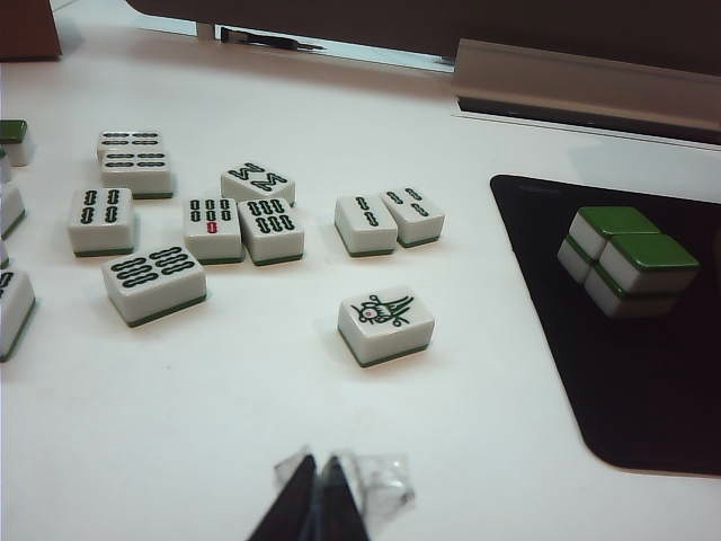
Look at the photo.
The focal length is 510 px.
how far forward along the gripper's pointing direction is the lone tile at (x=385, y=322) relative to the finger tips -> 15.5 centimeters
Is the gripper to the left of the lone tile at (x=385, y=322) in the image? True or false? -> true
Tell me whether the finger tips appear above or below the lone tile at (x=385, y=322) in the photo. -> below
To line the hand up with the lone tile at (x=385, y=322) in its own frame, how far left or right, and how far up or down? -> 1.6 centimeters to the right; 7.2 centimeters down
